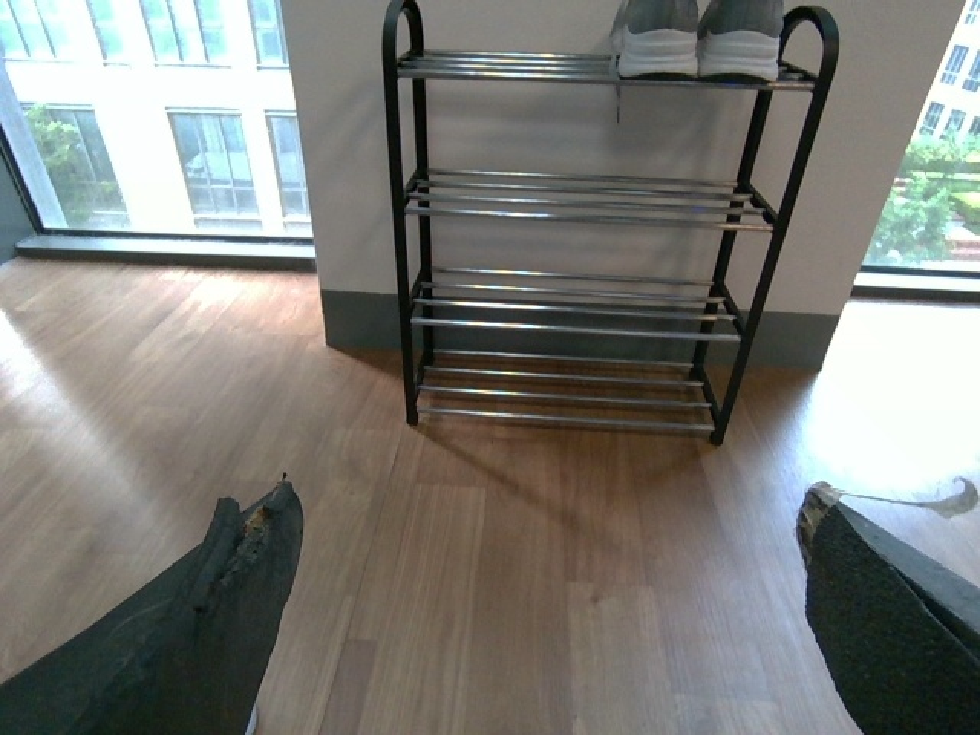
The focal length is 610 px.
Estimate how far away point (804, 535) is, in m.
0.096
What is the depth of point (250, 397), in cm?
101.7
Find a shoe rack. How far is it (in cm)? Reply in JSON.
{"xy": [659, 391], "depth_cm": 103.0}
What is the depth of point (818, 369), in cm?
108.7
